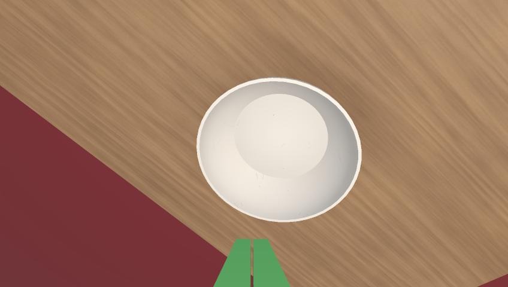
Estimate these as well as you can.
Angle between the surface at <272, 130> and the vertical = 90°
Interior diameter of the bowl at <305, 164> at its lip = 0.087m
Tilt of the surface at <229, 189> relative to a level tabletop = 67°
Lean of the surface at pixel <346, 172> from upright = 24°
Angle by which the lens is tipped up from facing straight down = 29°
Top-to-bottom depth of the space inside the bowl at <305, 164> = 0.024m
